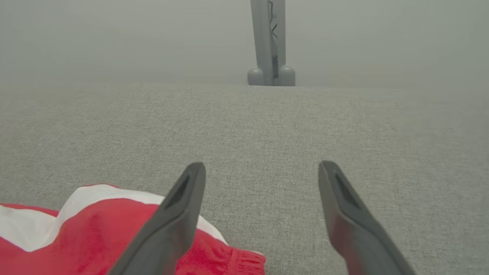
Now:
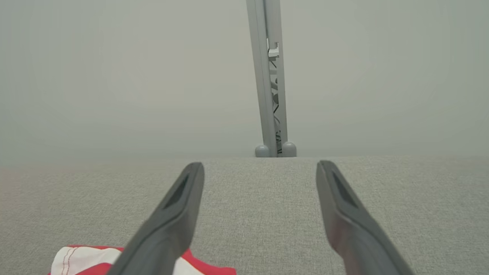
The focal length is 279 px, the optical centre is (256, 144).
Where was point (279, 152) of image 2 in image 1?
[275, 77]
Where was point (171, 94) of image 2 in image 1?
[145, 0]
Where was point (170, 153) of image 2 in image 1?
[151, 74]
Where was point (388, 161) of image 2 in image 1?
[403, 98]
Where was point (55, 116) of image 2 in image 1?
[16, 26]
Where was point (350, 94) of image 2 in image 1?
[367, 7]
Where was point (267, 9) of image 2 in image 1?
out of view
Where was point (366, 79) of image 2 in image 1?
out of view
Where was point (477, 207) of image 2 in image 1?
out of view
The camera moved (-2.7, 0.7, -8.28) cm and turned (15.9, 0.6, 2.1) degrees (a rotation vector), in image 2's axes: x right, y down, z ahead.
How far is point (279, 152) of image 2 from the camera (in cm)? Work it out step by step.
Match in image 1: (275, 77)
Lens distortion: small
Without the rotation = (275, 77) rotated by (-15.9, -0.6, -2.1) degrees = (271, 155)
Parallax in x = 271 − 279 = -8 px, too small to triangulate
Depth by eye ≈ 77.7 cm
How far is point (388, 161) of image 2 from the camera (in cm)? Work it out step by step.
Match in image 1: (403, 98)
Lens distortion: small
Without the rotation = (403, 98) rotated by (-15.9, -0.6, -2.1) degrees = (398, 171)
Parallax in x = 398 − 388 = 10 px
Pixels from centre = 398 − 256 = 142 px
Depth = (focal length × move right − pixels from centre × move ahead) / parallax = (279 × (-2.7) − 142 × (-8.28)) / 10 = (-753.3 − (-1175.76)) / 10 = 422.46 / 10 = 42.2 cm
